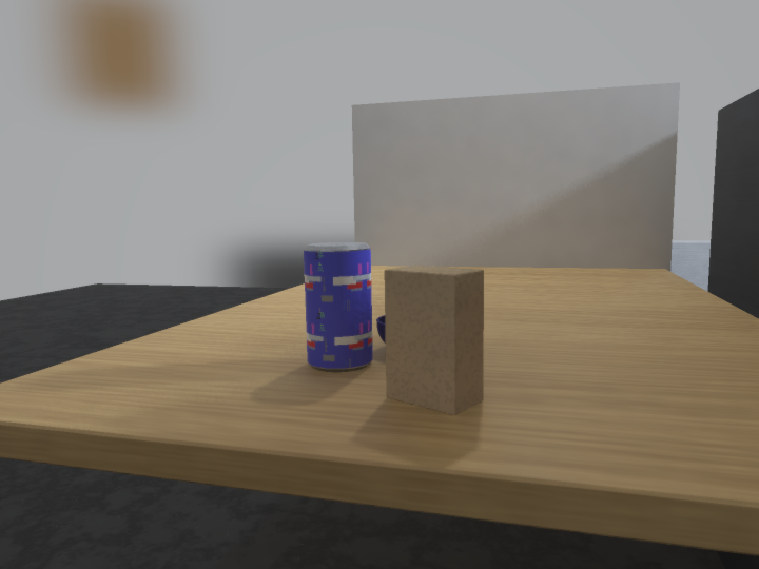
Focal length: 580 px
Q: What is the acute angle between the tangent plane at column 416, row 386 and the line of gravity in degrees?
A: 0
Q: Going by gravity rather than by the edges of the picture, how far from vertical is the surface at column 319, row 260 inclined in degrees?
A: 0
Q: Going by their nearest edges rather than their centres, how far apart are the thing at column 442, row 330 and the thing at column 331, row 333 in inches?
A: 3
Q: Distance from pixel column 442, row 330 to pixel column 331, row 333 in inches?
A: 6
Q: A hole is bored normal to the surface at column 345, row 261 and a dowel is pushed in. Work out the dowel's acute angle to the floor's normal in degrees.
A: 90
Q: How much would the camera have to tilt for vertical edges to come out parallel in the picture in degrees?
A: 8
